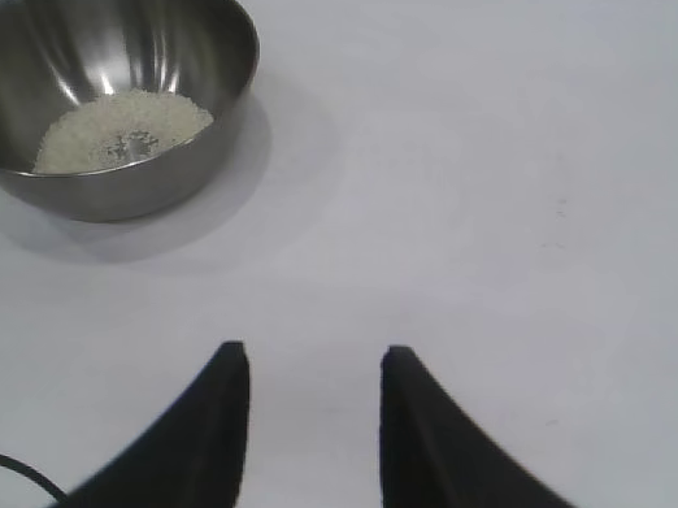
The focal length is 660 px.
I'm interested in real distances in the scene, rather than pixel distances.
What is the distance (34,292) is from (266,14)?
322 millimetres

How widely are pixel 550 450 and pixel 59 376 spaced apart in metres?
0.260

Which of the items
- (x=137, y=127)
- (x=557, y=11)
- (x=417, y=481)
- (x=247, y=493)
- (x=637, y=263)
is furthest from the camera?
(x=557, y=11)

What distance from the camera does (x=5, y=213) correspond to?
44.0cm

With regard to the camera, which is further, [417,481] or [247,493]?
[247,493]

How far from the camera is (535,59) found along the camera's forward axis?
533 mm

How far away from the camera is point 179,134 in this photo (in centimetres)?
47.6

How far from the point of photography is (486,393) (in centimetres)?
35.7

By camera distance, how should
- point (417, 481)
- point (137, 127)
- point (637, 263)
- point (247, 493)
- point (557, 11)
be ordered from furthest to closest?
point (557, 11) > point (137, 127) > point (637, 263) > point (247, 493) > point (417, 481)

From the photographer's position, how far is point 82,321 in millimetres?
387

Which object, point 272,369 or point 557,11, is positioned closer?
point 272,369

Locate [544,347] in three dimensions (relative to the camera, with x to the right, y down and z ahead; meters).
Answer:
(0.113, 0.051, 0.373)

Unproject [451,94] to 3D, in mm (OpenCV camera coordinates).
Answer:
(86, -123, 508)

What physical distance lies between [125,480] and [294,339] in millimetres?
302

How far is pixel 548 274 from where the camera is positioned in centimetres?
40.3

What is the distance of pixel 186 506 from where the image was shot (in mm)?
72

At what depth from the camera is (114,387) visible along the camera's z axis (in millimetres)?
362

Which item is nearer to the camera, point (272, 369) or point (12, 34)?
point (272, 369)

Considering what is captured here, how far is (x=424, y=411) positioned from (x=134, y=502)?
0.042 m

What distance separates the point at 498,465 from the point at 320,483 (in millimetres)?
260

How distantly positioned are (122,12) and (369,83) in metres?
0.194

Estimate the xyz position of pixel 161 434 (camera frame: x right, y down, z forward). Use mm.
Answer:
(-23, 23, 87)

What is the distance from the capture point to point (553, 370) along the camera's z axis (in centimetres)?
36.5
